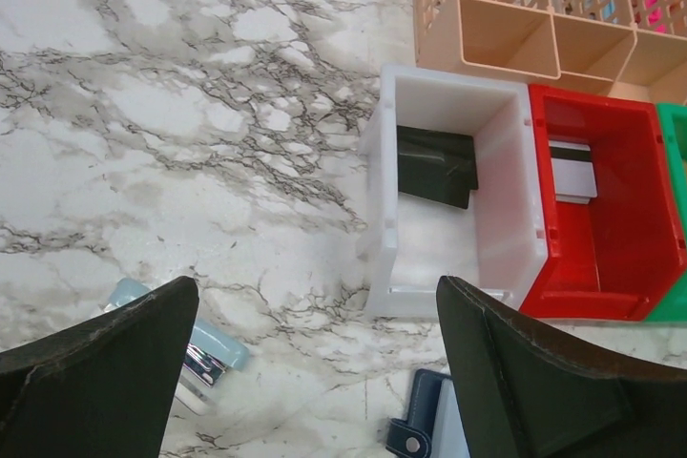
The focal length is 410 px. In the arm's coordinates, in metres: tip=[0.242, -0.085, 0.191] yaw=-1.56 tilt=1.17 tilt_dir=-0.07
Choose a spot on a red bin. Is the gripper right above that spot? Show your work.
Red bin: at (616, 261)
Spot straight below the gripper: (283, 325)
Error right in the picture ≈ 0.287 m
Error up in the picture ≈ 0.054 m
Picture right, in the arm's axes = (cos(yaw), sin(yaw)) = (cos(-1.56), sin(-1.56)) = (0.011, -1.000)
Picture up, in the arm's axes = (-sin(yaw), cos(yaw)) = (1.000, 0.011)
Move = error right × picture right + error up × picture up = 0.287 × (0.011, -1.000) + 0.054 × (1.000, 0.011) = (0.057, -0.286) m
Target = tip + move = (0.242, -0.085) + (0.057, -0.286) = (0.299, -0.371) m
Length of the move = √(0.057² + (-0.286)²) = 0.292 m
Lined up (within 0.02 m)? 0.292 ≥ 0.02, so no
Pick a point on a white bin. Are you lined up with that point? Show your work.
White bin: at (426, 240)
Spot straight below the gripper: (283, 325)
Error right in the picture ≈ 0.120 m
Error up in the picture ≈ 0.072 m
Picture right, in the arm's axes = (cos(yaw), sin(yaw)) = (cos(-1.56), sin(-1.56)) = (0.011, -1.000)
Picture up, in the arm's axes = (-sin(yaw), cos(yaw)) = (1.000, 0.011)
Move = error right × picture right + error up × picture up = 0.120 × (0.011, -1.000) + 0.072 × (1.000, 0.011) = (0.073, -0.119) m
Target = tip + move = (0.242, -0.085) + (0.073, -0.119) = (0.315, -0.204) m
Length of the move = √(0.073² + (-0.119)²) = 0.140 m
Lined up (within 0.02 m)? 0.140 ≥ 0.02, so no
